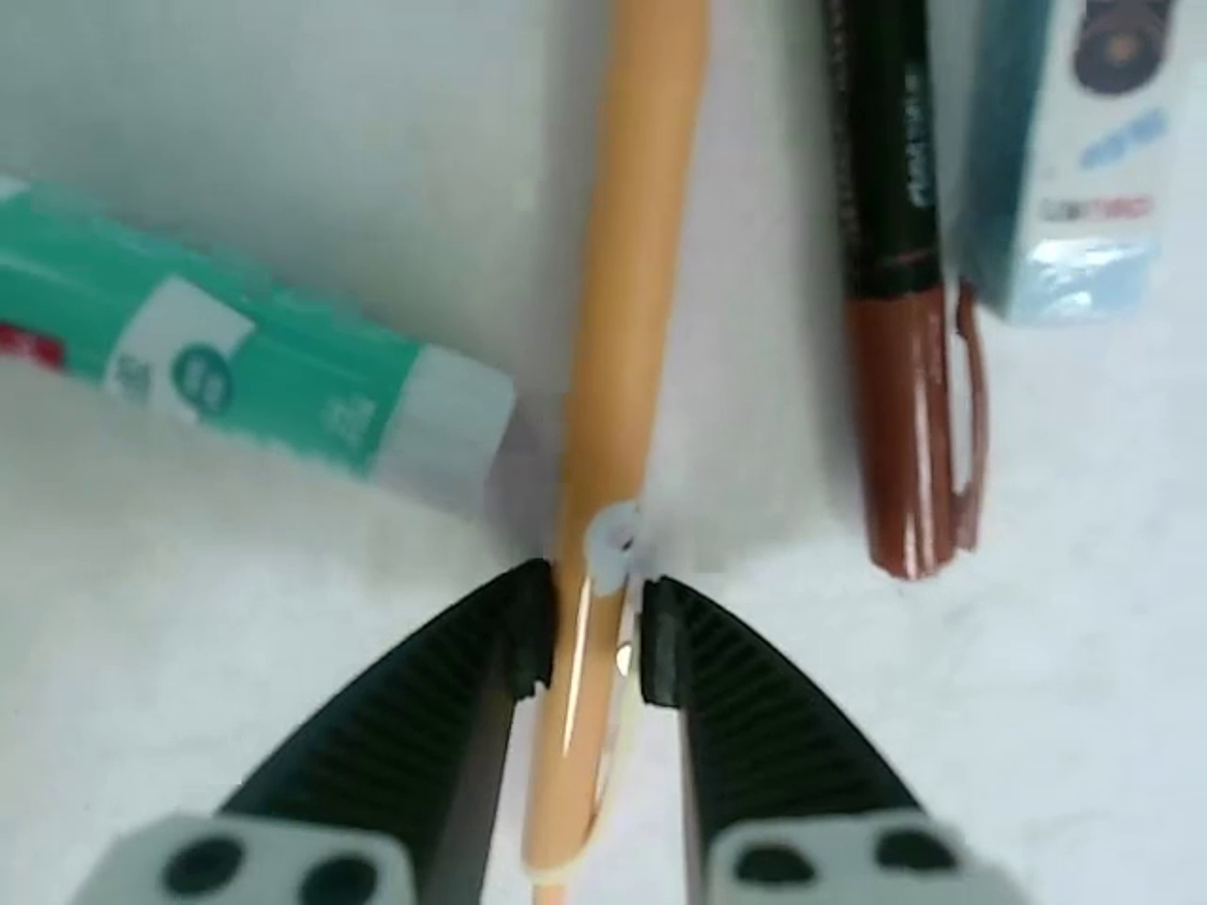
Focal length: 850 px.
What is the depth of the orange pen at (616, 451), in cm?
12.4
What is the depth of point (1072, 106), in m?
0.111
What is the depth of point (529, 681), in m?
0.124
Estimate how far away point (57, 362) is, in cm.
10.6
